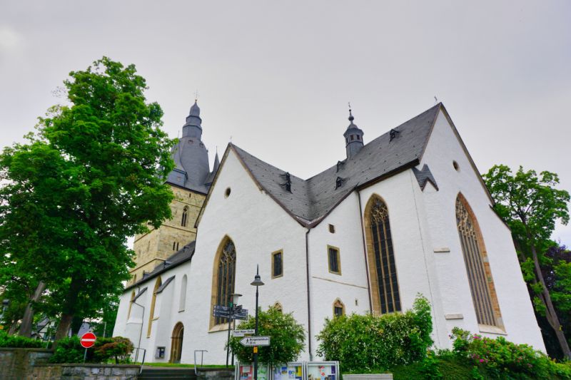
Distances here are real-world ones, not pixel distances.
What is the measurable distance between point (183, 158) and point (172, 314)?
22.3 meters

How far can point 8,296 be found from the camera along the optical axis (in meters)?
16.2

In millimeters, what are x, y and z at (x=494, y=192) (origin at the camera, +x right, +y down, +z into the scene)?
(13736, 140, 23953)

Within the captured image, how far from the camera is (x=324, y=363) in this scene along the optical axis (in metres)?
10.3

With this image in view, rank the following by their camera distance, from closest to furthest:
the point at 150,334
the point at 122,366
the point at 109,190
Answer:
1. the point at 122,366
2. the point at 109,190
3. the point at 150,334

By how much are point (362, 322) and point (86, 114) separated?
11937 mm

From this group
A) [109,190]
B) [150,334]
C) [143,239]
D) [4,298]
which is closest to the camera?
[109,190]

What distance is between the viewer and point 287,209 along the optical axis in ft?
57.4

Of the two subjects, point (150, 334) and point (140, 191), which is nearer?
point (140, 191)

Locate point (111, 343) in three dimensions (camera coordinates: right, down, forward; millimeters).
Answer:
(-5055, 4484, 10625)

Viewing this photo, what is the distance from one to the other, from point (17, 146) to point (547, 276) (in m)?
30.4

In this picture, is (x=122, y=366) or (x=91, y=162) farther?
(x=91, y=162)

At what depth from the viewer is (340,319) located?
13.0m

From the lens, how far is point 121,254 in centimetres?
1357

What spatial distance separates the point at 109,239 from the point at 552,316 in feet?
75.0

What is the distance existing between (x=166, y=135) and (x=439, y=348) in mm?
13403

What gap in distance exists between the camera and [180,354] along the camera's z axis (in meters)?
23.0

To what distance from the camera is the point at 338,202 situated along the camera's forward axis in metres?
17.6

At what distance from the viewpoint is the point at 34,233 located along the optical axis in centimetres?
1159

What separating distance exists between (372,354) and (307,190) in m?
13.7

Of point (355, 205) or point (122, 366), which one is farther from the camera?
point (355, 205)

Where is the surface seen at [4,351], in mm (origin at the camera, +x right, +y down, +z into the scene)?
(-8055, 4626, 10477)

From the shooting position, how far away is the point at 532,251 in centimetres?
2222
